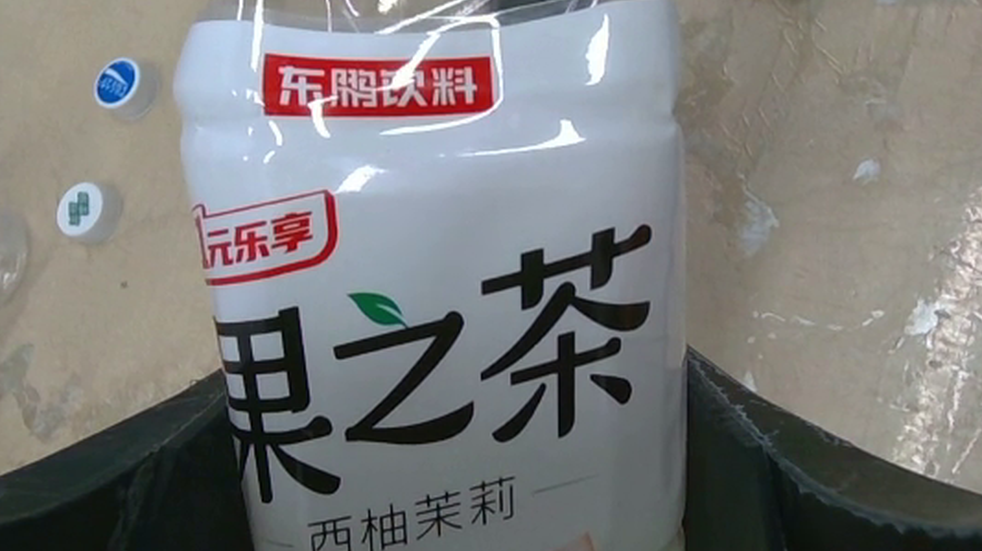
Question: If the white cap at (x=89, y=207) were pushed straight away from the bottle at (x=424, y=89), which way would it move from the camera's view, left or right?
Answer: Left.

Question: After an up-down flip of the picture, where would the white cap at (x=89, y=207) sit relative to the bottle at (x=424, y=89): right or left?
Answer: Left.

